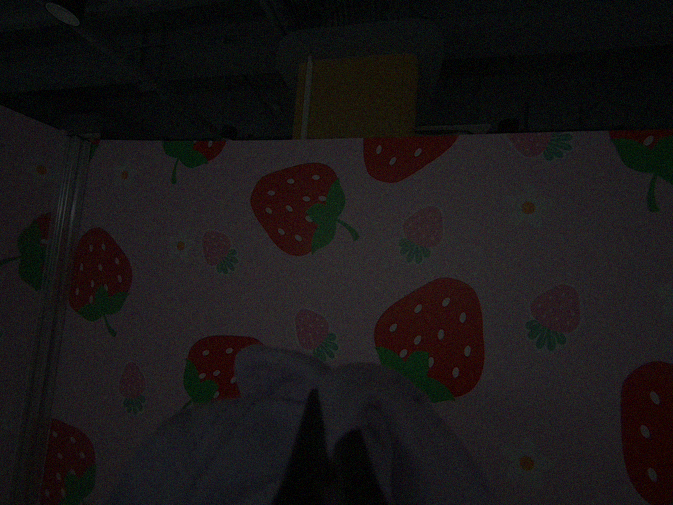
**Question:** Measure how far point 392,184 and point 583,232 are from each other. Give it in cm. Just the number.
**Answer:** 29

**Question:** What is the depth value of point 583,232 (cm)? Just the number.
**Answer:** 43

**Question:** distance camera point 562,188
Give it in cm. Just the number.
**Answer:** 44

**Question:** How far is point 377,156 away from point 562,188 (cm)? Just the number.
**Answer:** 29

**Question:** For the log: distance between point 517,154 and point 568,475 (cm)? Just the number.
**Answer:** 45

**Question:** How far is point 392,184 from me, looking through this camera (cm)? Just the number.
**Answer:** 50

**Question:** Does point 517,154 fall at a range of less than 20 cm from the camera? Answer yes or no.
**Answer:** no

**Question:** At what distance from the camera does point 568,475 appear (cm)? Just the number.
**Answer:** 42

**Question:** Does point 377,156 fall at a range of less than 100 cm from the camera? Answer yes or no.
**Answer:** yes

